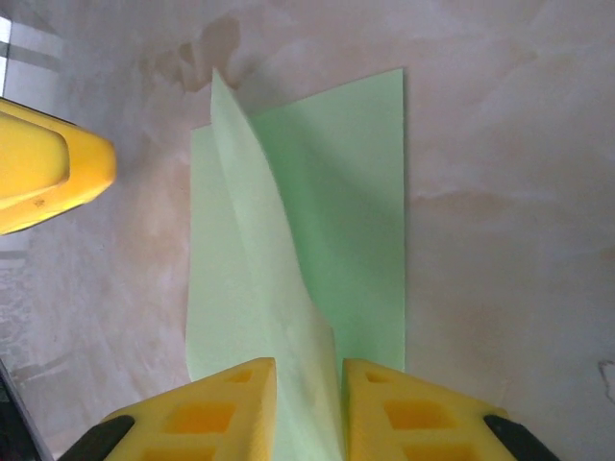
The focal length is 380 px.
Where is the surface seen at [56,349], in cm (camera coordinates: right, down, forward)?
(-18.0, 8.2, 26.8)

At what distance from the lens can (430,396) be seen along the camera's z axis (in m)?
0.071

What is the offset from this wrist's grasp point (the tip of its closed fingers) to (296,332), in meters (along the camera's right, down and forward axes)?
(-0.004, -0.007, 0.017)

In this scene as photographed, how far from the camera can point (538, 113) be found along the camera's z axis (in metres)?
0.077

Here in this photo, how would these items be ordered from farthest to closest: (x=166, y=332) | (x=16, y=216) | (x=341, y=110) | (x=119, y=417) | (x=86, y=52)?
(x=86, y=52) → (x=166, y=332) → (x=16, y=216) → (x=341, y=110) → (x=119, y=417)

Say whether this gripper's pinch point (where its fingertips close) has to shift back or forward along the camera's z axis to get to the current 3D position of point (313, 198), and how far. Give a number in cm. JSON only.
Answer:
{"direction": "forward", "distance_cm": 2.2}

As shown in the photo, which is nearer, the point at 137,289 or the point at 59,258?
the point at 137,289

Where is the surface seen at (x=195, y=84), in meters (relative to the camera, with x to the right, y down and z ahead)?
(-0.046, -0.062, 0.154)

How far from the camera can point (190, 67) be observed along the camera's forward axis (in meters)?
0.156

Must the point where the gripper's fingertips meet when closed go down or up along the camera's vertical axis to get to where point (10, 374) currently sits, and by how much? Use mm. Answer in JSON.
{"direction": "down", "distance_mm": 96}

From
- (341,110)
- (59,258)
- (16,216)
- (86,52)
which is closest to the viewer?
(341,110)

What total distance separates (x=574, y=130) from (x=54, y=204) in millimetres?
166

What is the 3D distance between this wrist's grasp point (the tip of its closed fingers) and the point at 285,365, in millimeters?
22

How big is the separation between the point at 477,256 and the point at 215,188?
0.322 feet

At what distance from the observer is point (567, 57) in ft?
0.242

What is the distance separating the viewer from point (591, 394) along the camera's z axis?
0.072 metres

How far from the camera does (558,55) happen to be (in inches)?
2.94

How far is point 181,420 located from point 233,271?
0.245ft

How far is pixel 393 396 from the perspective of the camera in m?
0.071

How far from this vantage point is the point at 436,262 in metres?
0.091

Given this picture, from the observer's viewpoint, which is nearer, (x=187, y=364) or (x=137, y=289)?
(x=187, y=364)

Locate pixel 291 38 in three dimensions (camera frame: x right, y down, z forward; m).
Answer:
(-0.005, -0.063, 0.120)

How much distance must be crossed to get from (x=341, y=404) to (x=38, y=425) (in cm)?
32.2

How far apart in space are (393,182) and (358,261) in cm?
2.4

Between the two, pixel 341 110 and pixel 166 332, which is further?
pixel 166 332

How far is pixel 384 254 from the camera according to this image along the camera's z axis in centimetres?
10.0

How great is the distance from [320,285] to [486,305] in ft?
0.154
